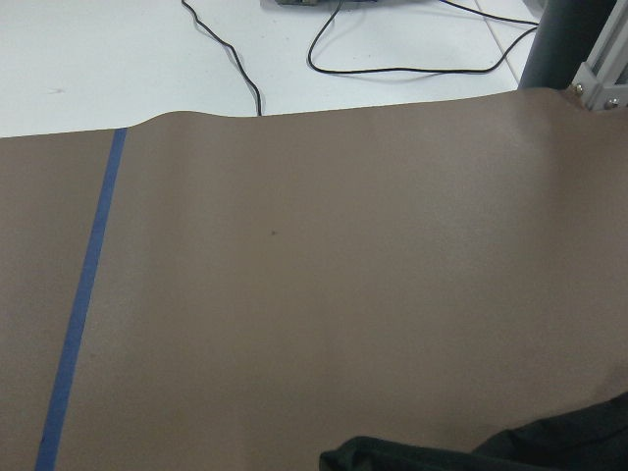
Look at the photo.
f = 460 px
Give me the depth of the surface at (393, 29). A rough figure will do.

616 mm.

Give me the depth of the surface at (135, 365). A rough figure will do.

261 mm.

Give me the depth of the surface at (256, 223). A rough figure will do.

314 mm.

Give me the depth of the surface at (612, 386). A rough figure will do.

244 mm.

Give me the depth of the surface at (66, 121). A rough figure will do.

536 mm.

Give me the depth of the surface at (514, 169). A rough figure will do.

330 mm.

The surface at (256, 223) to the surface at (135, 365), how far? A rough figure will do.

116 mm.

Is the surface at (90, 103) more distant from the camera than 1000 mm?

No.

